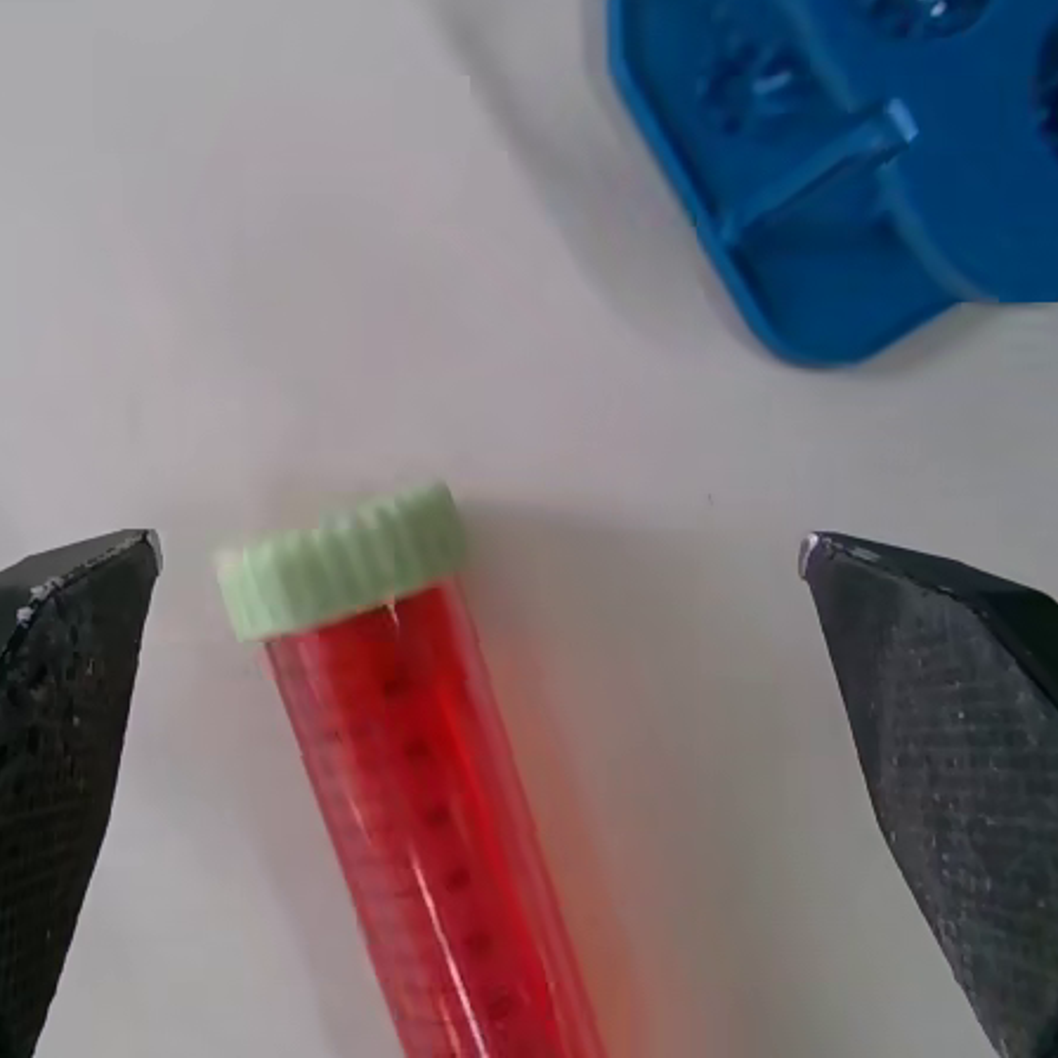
**Question:** Let me check the distance from the blue rack seen at (896,114) to the green cap seen at (376,551). (in inches) No need to be exact. Tell me briefly.
**Answer:** Just about 3 in.

